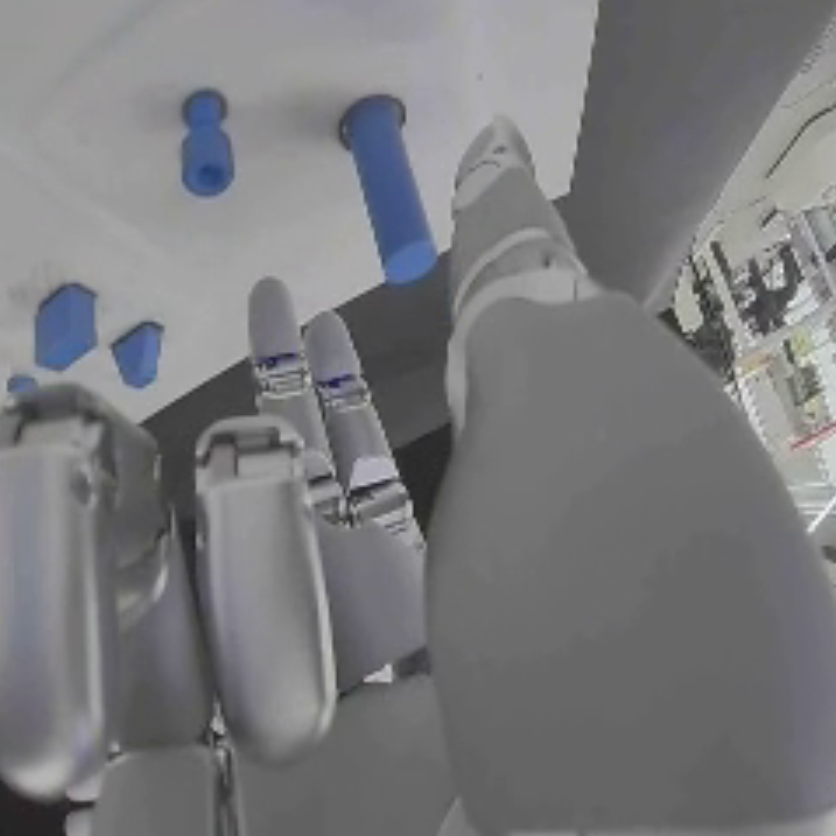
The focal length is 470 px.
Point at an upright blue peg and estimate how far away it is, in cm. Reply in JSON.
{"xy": [383, 183], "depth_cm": 12.6}
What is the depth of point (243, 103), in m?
0.112
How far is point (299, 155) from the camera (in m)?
0.140
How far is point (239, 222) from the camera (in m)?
0.151
